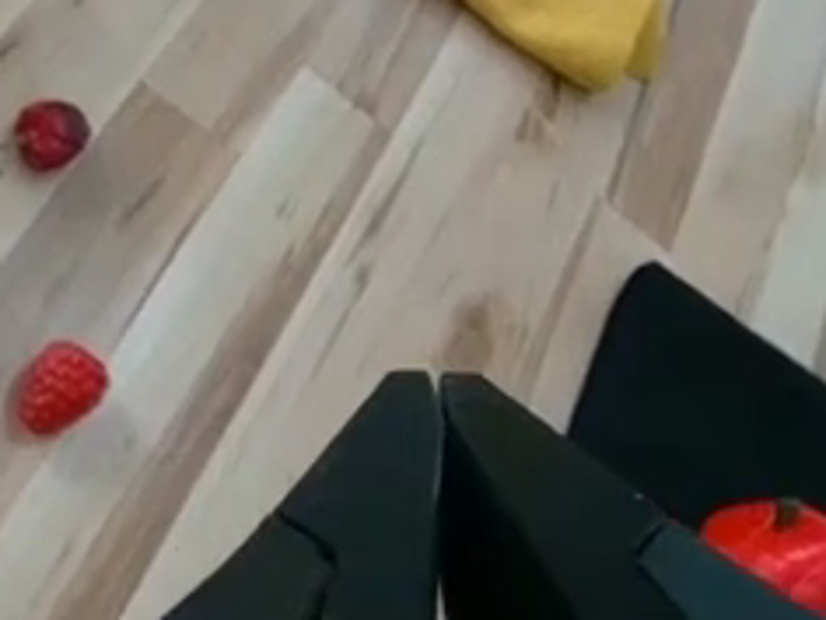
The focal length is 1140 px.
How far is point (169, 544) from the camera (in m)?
0.343
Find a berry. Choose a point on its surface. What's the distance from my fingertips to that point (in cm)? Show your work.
Where the fingertips would meet: pixel (455, 433), depth ≈ 11.0 cm
Berry: pixel (68, 380), depth ≈ 32.7 cm
Ahead = object depth - fingertip depth = 32.7 - 11.0 = 21.7 cm
Right of the fingertips ≈ -9.1 cm
Down from the fingertips ≈ 2.3 cm
Distance = √(ahead² + right² + down²) = √(21.7² + (-9.1)² + 2.3²) = 23.6 cm
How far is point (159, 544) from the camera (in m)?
0.342
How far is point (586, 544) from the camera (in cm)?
7.0
